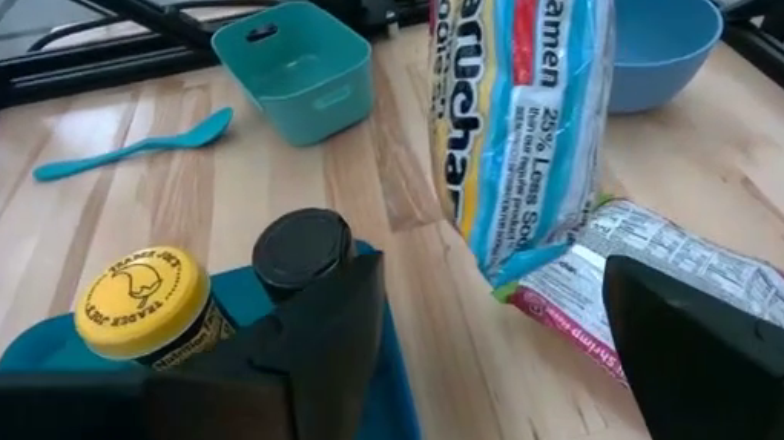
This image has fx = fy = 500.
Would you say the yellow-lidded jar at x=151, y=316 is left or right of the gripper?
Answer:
Left, as far as I can tell.
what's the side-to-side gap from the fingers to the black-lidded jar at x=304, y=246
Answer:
I'd say 2.9 inches left.
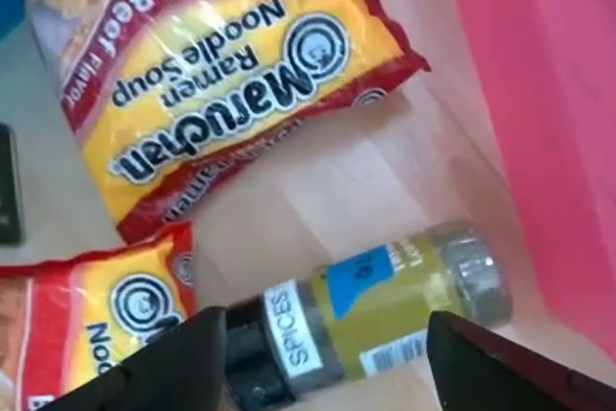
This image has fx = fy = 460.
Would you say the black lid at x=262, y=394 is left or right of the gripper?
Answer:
Left, as far as I can tell.
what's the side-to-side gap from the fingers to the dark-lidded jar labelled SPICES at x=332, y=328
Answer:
I'd say 0.2 inches right.
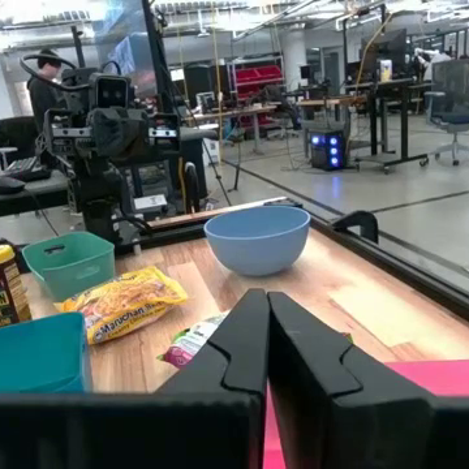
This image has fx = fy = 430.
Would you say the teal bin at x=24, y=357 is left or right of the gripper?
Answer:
Left, as far as I can tell.
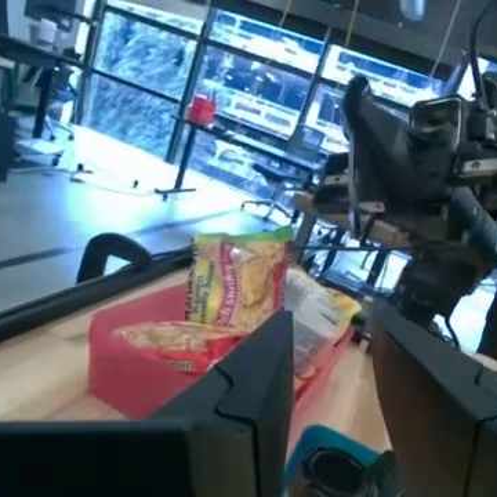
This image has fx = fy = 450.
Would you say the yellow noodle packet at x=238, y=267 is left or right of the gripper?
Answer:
Left, as far as I can tell.
